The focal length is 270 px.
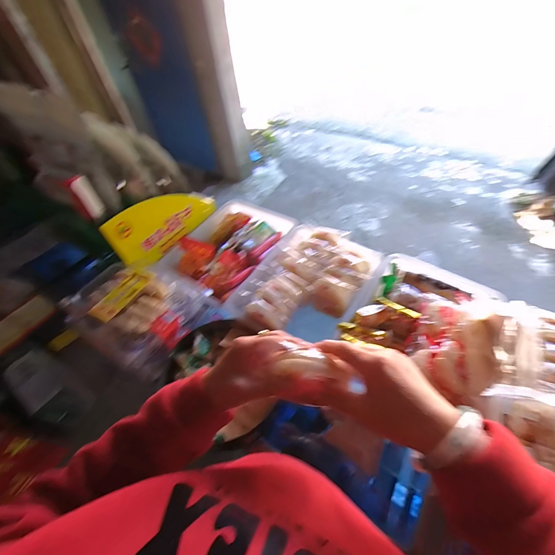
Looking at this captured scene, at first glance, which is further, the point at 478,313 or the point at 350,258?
the point at 350,258

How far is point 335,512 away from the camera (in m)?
0.247

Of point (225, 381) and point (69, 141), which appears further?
point (69, 141)

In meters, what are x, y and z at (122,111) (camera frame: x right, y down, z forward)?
(-0.904, -0.968, 1.565)

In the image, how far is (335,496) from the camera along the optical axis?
0.896 feet

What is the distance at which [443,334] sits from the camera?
434mm

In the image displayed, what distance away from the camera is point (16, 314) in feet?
3.828

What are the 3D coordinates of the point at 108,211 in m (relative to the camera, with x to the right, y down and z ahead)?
(-0.384, -0.150, 0.609)

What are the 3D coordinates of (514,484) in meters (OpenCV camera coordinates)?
(0.167, 0.146, 0.189)

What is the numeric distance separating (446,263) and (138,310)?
2007mm

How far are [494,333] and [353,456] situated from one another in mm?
290

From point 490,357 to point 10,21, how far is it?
2.910 meters

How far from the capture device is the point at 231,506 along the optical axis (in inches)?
8.17

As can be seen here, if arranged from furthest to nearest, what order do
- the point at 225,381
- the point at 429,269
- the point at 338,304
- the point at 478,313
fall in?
the point at 429,269
the point at 338,304
the point at 478,313
the point at 225,381

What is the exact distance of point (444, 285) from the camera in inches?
21.39

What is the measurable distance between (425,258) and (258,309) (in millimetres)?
1860

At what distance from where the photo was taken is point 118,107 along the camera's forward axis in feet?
5.084

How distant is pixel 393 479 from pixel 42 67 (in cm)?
265.4

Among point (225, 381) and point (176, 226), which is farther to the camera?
point (176, 226)

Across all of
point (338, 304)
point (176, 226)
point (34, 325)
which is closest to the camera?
point (338, 304)

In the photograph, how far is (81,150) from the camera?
605mm

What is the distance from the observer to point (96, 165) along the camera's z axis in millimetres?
560

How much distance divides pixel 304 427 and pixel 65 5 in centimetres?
236.7
